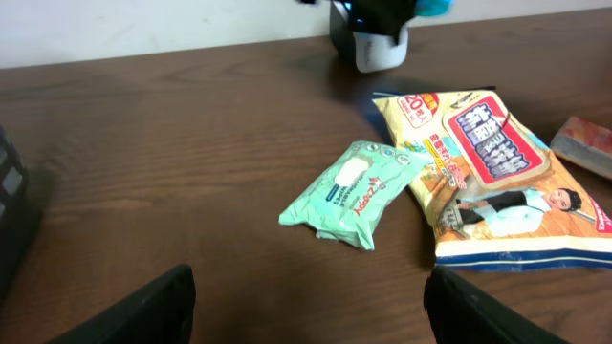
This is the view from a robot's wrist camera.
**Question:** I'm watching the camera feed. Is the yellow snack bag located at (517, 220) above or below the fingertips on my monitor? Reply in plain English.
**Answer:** The yellow snack bag located at (517, 220) appears above the fingertips in the photo.

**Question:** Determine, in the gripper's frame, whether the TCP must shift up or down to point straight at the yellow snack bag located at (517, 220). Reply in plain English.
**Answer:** Go down.

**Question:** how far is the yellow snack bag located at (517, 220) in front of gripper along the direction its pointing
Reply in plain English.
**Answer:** Approx. 10.1 cm.

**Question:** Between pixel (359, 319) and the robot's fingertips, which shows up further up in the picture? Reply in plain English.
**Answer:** The robot's fingertips are further up in the picture.

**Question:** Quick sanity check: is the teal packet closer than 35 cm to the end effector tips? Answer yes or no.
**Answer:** yes

